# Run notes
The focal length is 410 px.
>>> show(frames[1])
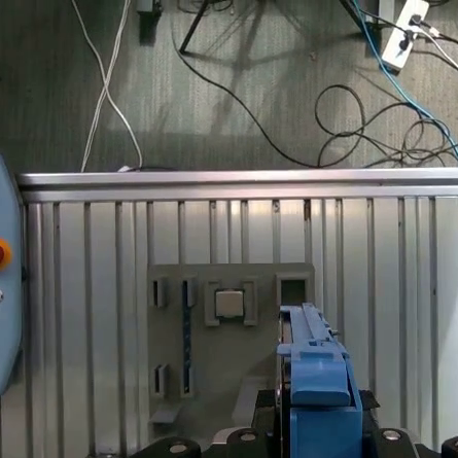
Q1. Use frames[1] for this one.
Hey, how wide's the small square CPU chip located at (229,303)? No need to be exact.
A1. 34 mm

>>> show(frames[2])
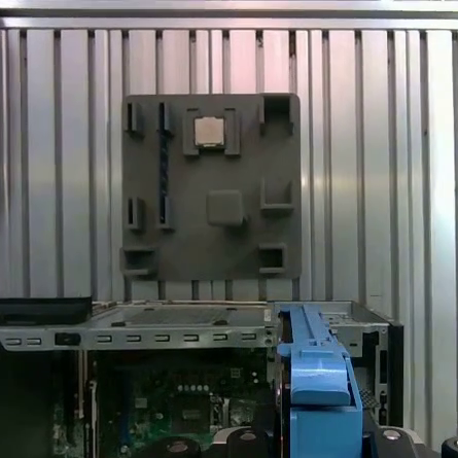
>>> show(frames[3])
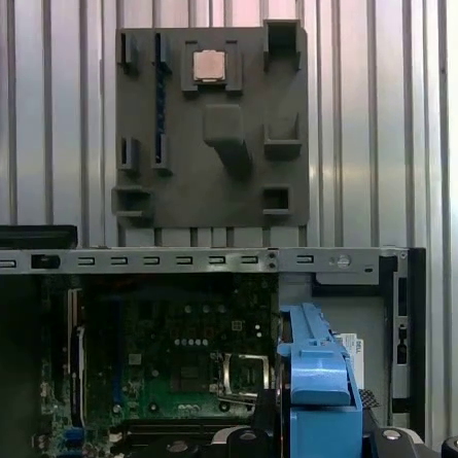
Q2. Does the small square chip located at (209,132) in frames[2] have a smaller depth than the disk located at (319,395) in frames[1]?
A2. nope

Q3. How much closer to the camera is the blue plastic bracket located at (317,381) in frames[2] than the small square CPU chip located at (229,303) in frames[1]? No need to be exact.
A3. 374 mm

